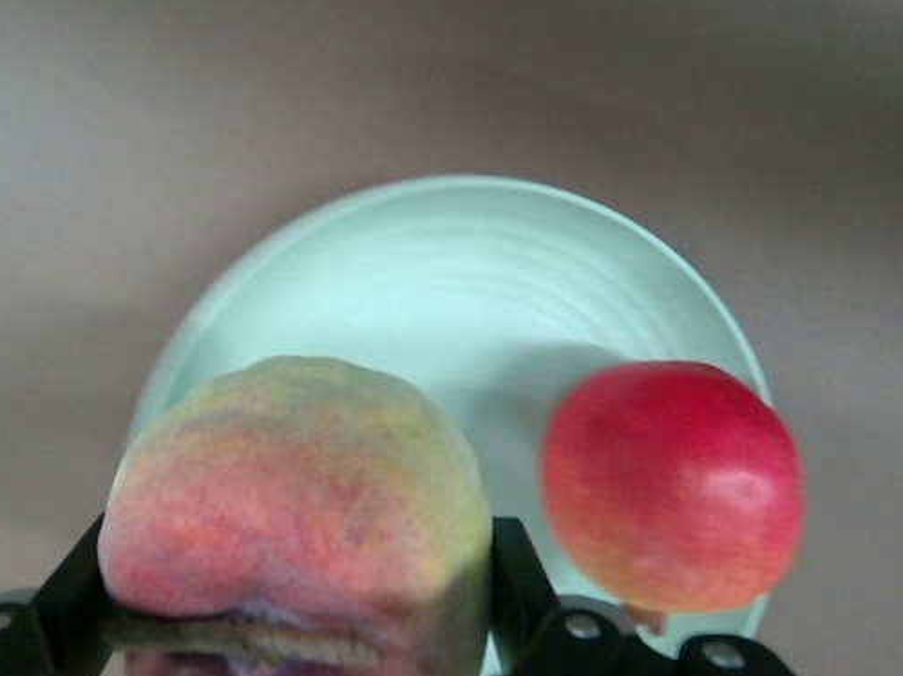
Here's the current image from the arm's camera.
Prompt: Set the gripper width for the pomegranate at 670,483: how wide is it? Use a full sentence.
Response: A grasp on the pomegranate at 670,483 requires a jaw opening of about 77 mm.

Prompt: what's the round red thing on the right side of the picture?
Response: it looks like a pomegranate.

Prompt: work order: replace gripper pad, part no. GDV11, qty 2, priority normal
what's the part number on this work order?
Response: GDV11

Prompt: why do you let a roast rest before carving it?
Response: resting lets the juices settle back into the meat so it stays moist.

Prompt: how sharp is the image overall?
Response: a bit soft and blurry

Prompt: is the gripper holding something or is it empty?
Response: holding something

